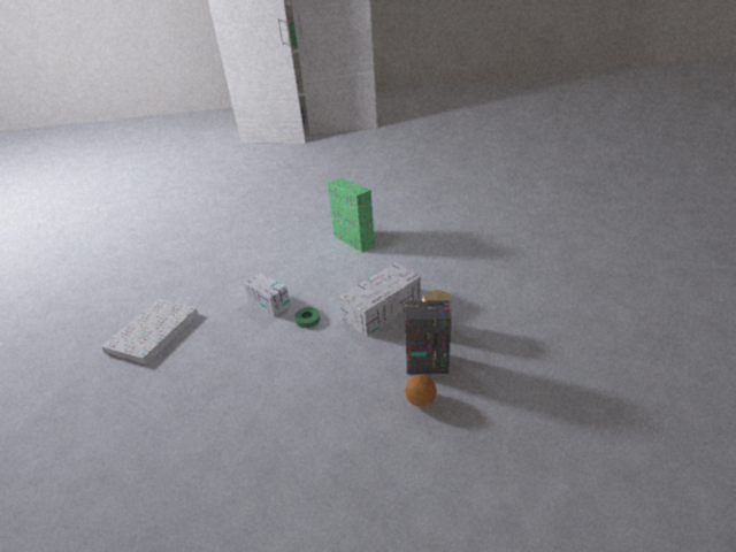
lens-to-box at pixel (428, 336) distance - 995mm
the spot at pixel (519, 405) distance to camera - 973mm
depth gap the spot at pixel (107, 373) vs the spot at pixel (273, 438) - 196mm
true distance the box at pixel (428, 336) to the spot at pixel (38, 488) - 855mm
the spot at pixel (257, 293) z distance from camera - 1283mm
